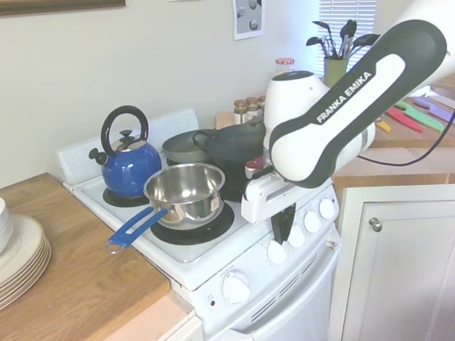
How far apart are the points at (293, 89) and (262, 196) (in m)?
0.189
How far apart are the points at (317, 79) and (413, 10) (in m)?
0.194
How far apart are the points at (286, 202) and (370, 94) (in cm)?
31.4
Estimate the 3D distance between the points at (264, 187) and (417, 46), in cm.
32.0
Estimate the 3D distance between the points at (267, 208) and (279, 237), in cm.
11.8
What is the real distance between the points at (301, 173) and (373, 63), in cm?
16.0
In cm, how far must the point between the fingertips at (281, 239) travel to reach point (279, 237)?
1.9
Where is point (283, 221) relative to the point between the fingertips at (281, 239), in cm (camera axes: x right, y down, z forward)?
-0.6, -4.7, -3.9
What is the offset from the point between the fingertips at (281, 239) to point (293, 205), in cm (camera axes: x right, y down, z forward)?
1.3, -7.8, -3.7
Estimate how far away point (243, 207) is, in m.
0.611
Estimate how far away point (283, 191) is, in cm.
62.6
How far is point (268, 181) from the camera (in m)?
0.597
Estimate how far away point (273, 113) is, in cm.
56.2
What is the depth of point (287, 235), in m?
0.694
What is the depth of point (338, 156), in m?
0.440
